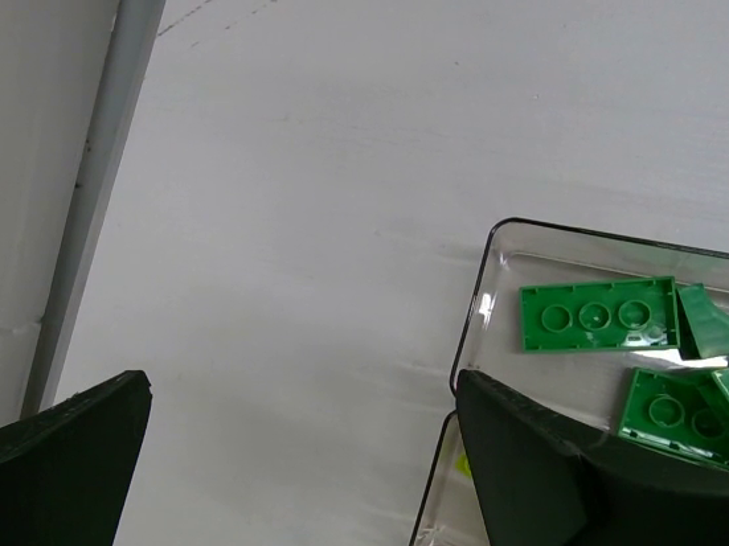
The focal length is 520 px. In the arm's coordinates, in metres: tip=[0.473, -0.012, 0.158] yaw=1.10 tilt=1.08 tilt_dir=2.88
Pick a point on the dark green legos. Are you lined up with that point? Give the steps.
Dark green legos: pixel (596, 319)
Going straight down, the gripper lands at: (403, 390)
Gap right in the image ≈ 0.093 m
Gap up in the image ≈ 0.029 m
Image right, in the arm's axes = (cos(yaw), sin(yaw)) = (cos(1.10), sin(1.10)) = (0.454, 0.891)
Image up, in the arm's axes = (-sin(yaw), cos(yaw)) = (-0.891, 0.454)
Move = gap right × image right + gap up × image up = 0.093 × (0.454, 0.891) + 0.029 × (-0.891, 0.454) = (0.016, 0.096) m
New position = tip + move = (0.473, -0.012) + (0.016, 0.096) = (0.489, 0.084) m
Distance to move = √(0.016² + 0.096²) = 0.097 m
Lined up (within 0.02 m)? 0.097 ≥ 0.02, so no
